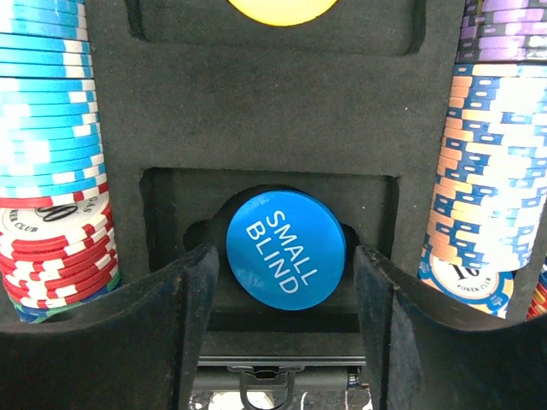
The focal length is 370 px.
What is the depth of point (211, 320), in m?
0.155
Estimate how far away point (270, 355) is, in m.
0.155
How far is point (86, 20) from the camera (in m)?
0.108
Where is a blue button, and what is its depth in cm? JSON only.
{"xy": [285, 237], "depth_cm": 13.2}
